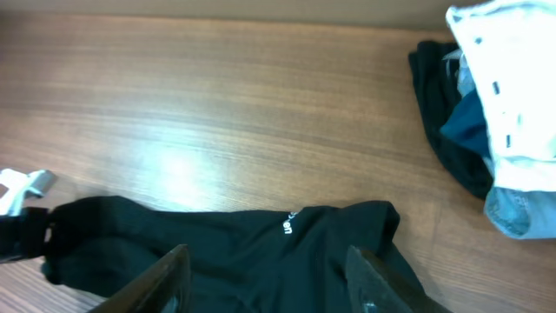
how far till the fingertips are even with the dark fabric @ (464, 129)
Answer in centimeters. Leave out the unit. 24.0
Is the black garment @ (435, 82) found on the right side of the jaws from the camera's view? yes
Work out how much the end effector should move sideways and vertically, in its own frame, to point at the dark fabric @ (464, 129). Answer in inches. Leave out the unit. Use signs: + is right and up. (8.6, -1.5)
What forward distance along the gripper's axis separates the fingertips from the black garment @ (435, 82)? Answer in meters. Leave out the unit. 0.349
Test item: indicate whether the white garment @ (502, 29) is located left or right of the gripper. right
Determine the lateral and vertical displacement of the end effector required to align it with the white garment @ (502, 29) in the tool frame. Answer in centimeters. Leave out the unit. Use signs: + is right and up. (24.3, 7.0)
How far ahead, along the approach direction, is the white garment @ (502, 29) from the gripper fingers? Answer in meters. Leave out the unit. 0.261
